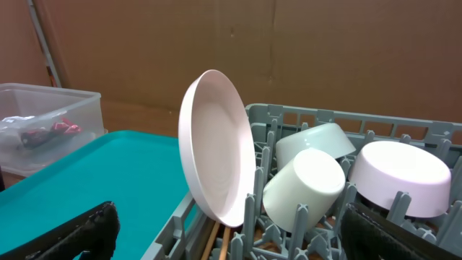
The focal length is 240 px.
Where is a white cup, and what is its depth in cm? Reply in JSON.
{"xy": [308, 183], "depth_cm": 22.9}
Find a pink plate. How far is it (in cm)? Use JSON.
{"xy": [217, 152], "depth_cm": 30.2}
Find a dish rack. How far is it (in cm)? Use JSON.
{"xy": [178, 243], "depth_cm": 20.4}
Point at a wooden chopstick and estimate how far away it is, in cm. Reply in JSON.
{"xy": [211, 241], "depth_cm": 26.4}
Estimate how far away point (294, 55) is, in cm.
54.5
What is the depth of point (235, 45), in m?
0.583
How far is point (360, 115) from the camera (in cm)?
42.6
